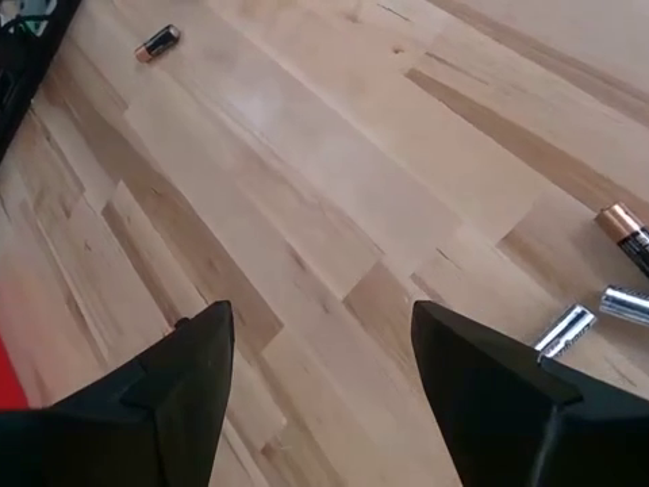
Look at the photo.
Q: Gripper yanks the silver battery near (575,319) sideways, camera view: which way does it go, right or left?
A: left
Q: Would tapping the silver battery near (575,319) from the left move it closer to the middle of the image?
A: no
